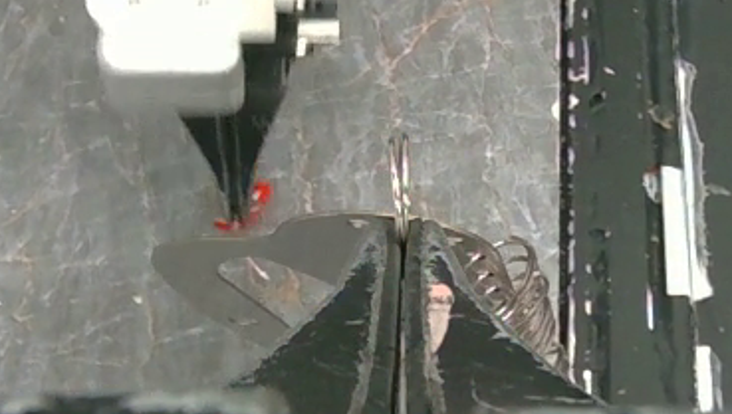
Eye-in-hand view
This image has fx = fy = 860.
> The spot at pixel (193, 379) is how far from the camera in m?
It's roughly 0.429 m from the lens.
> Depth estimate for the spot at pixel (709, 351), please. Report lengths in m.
Estimated at 0.401 m.
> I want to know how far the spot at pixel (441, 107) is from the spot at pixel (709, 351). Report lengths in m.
Close to 0.186 m.
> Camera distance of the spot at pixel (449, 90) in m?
0.475 m or so.
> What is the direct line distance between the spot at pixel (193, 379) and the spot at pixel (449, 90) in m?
Somewhere around 0.203 m.
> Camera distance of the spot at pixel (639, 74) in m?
About 0.465 m from the camera.
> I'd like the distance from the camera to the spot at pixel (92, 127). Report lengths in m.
The depth is 0.489 m.
